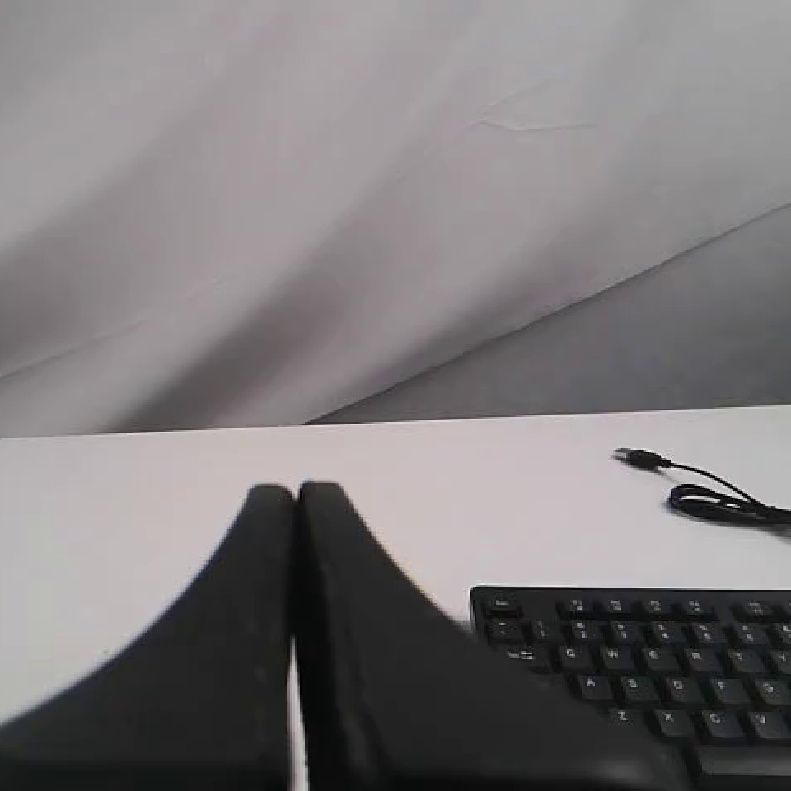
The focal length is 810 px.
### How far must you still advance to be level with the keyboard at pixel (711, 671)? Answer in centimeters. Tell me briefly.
Roughly 13.6 cm.

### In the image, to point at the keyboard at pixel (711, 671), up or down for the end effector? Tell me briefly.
That's a move down.

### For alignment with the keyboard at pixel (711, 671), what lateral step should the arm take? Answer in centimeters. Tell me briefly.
Probably 15.0 cm right.

